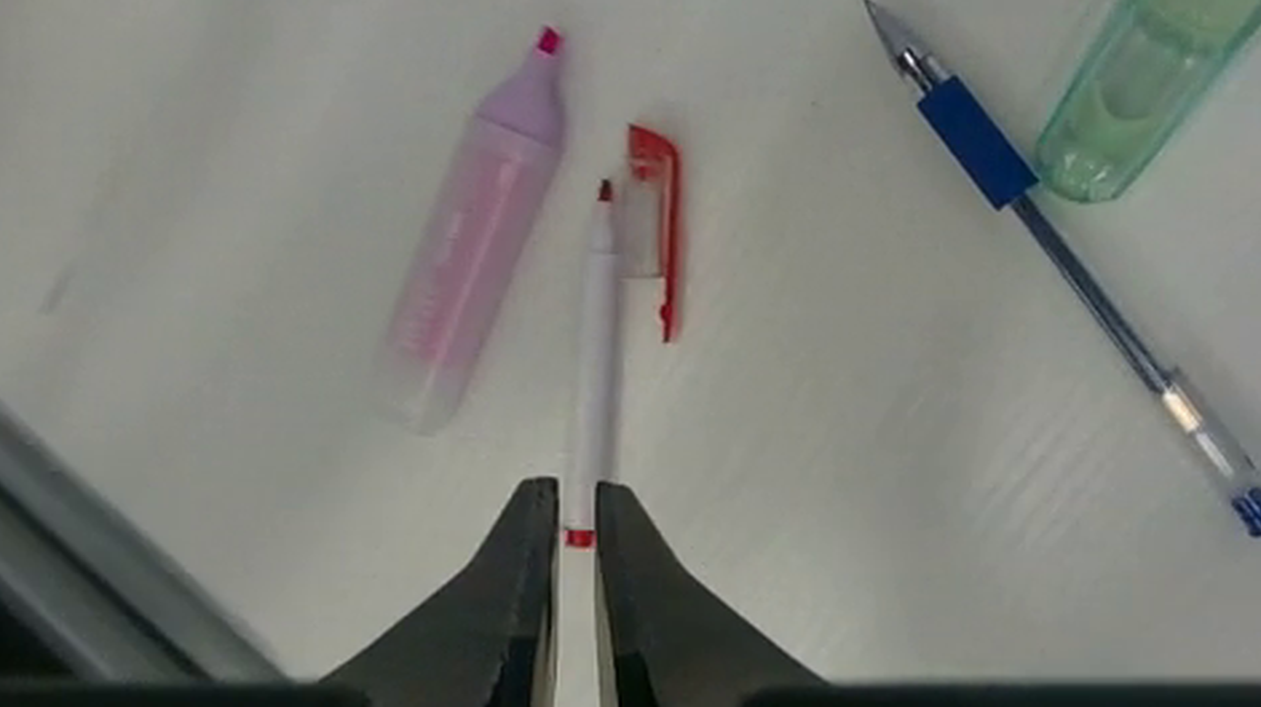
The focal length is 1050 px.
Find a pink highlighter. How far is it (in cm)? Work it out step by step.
Pixel: (512, 145)
Opposite edges: (401, 419), (557, 32)
Span in the image = √((557 - 401)² + (419 - 32)²) = 417 px
True span ≈ 10.3 cm
Distance from the camera = focal length × true span / span in the image = 1050 × 10.3 / 417 = 25.9 cm
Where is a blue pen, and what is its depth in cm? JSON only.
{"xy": [954, 111], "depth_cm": 22.2}
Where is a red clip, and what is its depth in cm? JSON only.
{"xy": [657, 164], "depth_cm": 24.7}
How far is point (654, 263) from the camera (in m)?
0.250
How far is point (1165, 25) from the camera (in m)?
0.205
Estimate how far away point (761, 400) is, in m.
0.244
